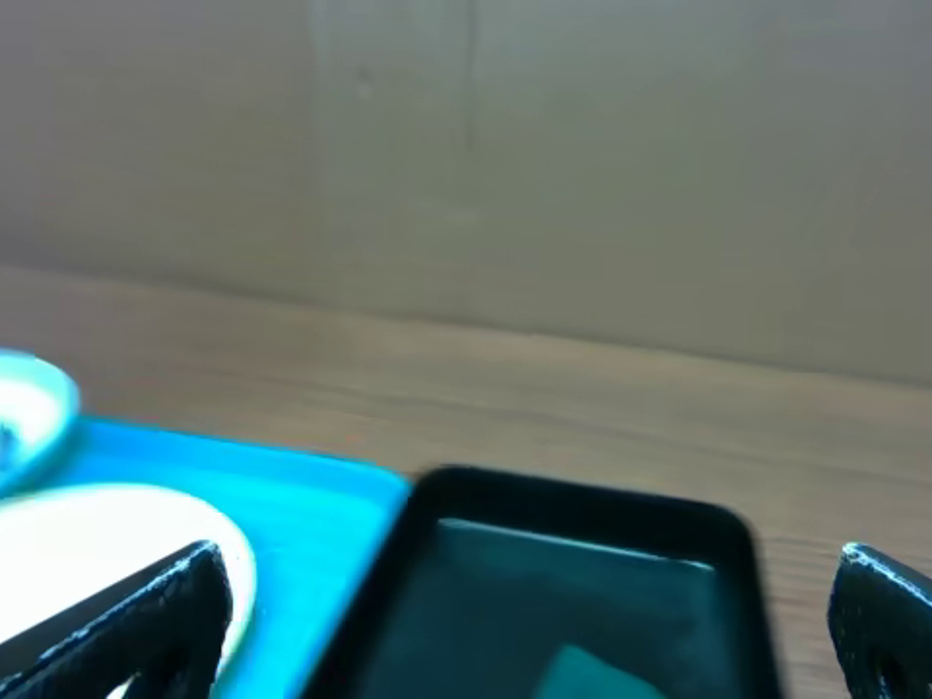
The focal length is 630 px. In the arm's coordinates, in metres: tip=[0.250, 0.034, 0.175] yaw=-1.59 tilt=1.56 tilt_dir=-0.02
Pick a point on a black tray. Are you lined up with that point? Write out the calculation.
Black tray: at (571, 564)
Spot straight below the gripper: below the image
Error right in the image ≈ 0.036 m
Error up in the image ≈ 0.196 m
Image right, in the arm's axes = (cos(yaw), sin(yaw)) = (cos(-1.59), sin(-1.59)) = (-0.019, -1.000)
Image up, in the arm's axes = (-sin(yaw), cos(yaw)) = (1.000, -0.019)
Move = error right × image right + error up × image up = 0.036 × (-0.019, -1.000) + 0.196 × (1.000, -0.019) = (0.195, -0.040) m
Goal = tip + move = (0.250, 0.034) + (0.195, -0.040) = (0.445, -0.006) m
Distance to move = √(0.195² + (-0.040)²) = 0.199 m
Lined up (within 0.02 m)? 0.199 ≥ 0.02, so no
